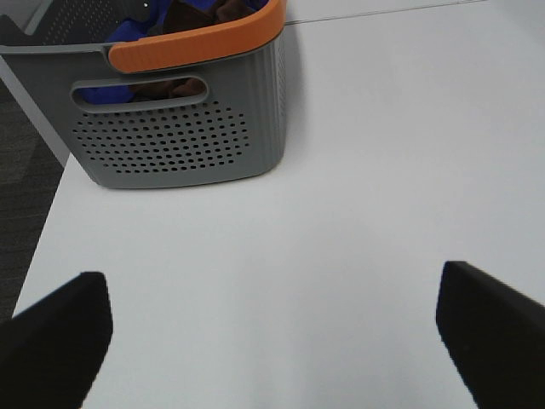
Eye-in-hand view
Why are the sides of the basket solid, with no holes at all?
The basket's sides aren't solid; they have rows of small holes.
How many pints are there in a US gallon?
Eight pints
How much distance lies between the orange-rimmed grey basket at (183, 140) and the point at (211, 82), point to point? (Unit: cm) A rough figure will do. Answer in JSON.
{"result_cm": 8}
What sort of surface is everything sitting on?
A smooth white tabletop
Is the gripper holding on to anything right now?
No, the gripper's jaws are open and empty.
